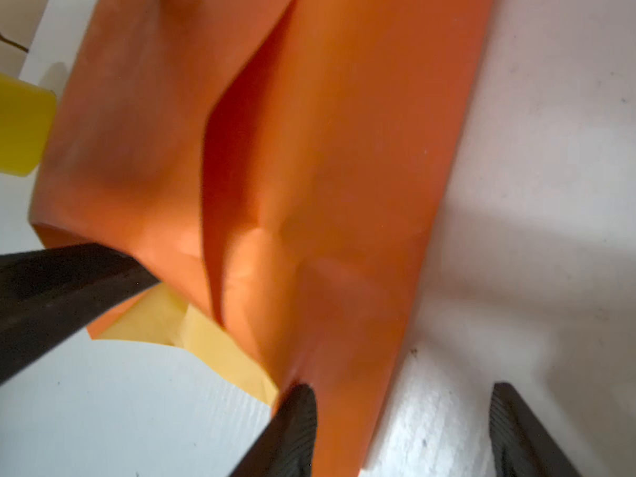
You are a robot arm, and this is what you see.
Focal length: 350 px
Query: How far away from the viewer does the surface at (458, 250) sit (cm)? Number only.
Result: 12.0
Query: Please tell me the depth of the surface at (582, 274) as seen from the camera. Use cm. Number only.
Result: 9.3
Query: I want to know how far the surface at (358, 19) is from the camera. Use cm. Number only.
Result: 8.3
Query: How long would a straight line from the surface at (205, 421) to the surface at (479, 305) be (cm)? Number only.
Result: 14.6
